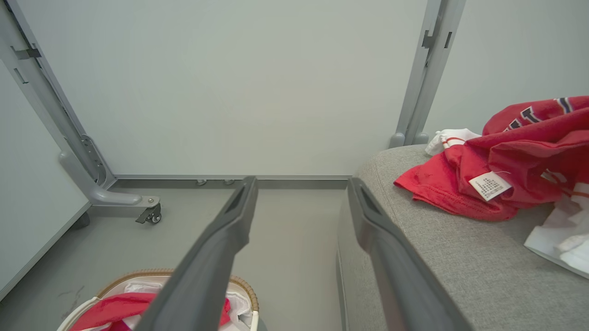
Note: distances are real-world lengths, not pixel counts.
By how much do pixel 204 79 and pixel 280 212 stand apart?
1.457ft

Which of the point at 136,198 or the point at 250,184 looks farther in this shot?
the point at 136,198

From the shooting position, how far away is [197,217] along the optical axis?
716 millimetres

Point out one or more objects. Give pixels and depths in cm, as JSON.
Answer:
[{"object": "jersey", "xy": [501, 170], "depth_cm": 22.5}]

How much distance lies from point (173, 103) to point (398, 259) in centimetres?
69.6

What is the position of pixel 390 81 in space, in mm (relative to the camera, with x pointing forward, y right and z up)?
(577, 251, 215)

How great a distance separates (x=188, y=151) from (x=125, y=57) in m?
0.294

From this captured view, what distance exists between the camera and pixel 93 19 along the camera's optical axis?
1.644 feet

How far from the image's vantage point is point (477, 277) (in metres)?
0.197

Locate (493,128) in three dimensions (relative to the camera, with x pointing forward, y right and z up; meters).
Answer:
(0.292, 0.267, 0.049)

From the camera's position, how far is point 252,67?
22.25 inches

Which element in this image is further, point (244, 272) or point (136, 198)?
point (136, 198)

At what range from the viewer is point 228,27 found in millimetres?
515

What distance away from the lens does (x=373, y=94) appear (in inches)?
23.51

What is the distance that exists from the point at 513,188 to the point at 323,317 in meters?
0.429

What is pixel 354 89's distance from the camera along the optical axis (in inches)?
23.28

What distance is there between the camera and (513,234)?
0.218 m
